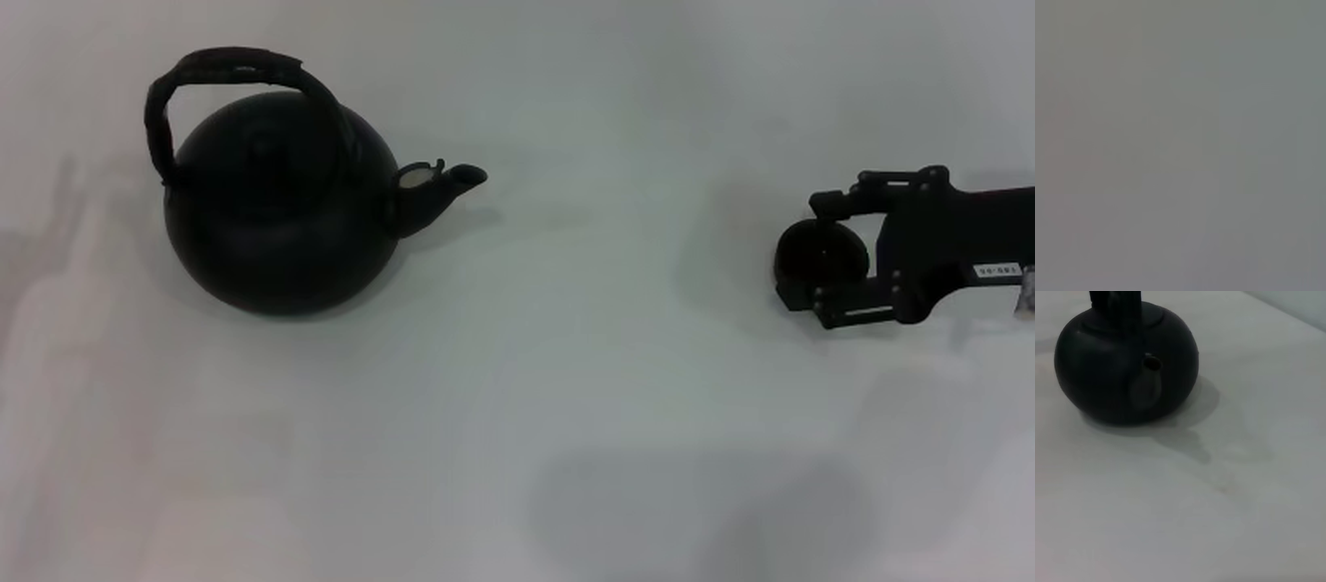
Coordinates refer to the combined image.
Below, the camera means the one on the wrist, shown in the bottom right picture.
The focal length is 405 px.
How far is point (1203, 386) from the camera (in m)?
0.43
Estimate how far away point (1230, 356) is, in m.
0.48
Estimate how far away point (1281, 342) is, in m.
0.51
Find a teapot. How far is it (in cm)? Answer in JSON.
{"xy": [1125, 361], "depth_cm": 31.9}
